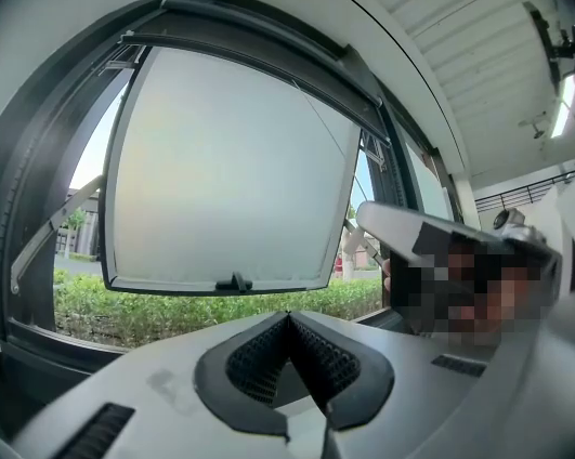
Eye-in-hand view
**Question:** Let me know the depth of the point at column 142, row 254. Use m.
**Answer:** 0.361 m.

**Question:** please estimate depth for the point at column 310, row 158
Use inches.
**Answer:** Close to 21.6 in.

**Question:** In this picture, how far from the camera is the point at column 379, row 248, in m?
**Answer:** Somewhere near 0.510 m.

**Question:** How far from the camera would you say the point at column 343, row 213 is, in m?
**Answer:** It's 0.633 m away.

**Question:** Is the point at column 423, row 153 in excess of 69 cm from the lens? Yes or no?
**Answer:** yes

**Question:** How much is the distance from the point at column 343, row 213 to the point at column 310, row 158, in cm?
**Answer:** approx 25.1 cm

